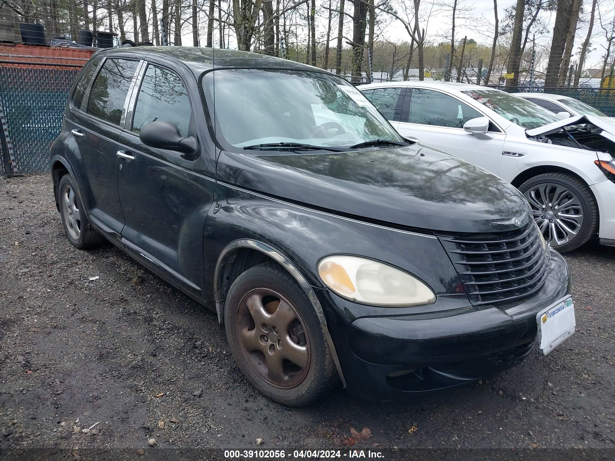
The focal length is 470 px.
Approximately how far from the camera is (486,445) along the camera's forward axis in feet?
7.50

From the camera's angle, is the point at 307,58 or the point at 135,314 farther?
the point at 307,58

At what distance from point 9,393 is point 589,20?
102ft

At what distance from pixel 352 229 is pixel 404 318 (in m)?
0.48

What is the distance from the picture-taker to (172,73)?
3.24 meters

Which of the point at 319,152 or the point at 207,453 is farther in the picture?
the point at 319,152

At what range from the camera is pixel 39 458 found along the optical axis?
2111 millimetres

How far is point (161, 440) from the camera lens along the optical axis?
2.26 metres

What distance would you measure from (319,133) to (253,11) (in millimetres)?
6963

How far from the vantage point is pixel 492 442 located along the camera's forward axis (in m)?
2.31

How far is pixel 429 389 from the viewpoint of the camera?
2180 mm

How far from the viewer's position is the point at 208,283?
9.21 ft

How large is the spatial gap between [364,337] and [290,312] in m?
0.44

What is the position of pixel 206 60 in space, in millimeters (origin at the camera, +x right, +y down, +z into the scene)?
(-702, -1184, 3270)

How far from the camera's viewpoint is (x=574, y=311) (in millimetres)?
2902

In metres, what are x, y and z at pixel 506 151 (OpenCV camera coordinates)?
(2.29, -0.90, 5.39)

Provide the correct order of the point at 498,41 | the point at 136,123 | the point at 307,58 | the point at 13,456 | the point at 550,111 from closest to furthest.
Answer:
the point at 13,456 < the point at 136,123 < the point at 550,111 < the point at 307,58 < the point at 498,41

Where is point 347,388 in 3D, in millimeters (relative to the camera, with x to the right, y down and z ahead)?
(191, 756, 2236)

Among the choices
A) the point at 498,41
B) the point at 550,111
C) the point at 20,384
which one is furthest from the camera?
the point at 498,41

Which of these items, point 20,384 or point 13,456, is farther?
point 20,384

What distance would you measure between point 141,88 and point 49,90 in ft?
20.3

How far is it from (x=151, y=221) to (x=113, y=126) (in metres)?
0.93

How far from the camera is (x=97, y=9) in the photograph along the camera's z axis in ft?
51.9
